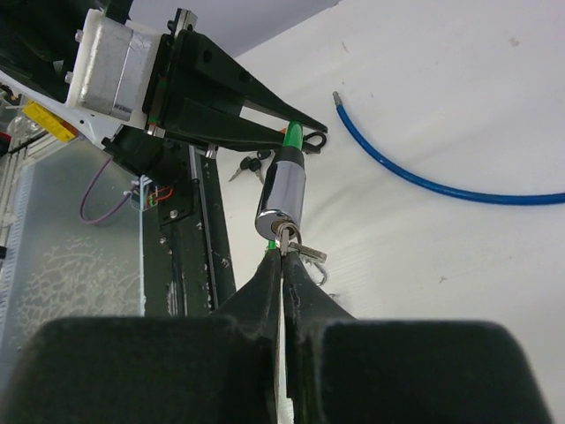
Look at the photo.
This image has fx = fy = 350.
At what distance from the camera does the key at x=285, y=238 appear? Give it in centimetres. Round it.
15
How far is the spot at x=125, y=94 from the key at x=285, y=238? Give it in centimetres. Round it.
10
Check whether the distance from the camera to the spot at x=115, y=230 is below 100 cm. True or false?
True.
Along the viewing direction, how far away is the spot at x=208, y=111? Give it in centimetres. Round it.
22
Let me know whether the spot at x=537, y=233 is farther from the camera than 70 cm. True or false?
False.
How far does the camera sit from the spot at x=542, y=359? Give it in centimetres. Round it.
34
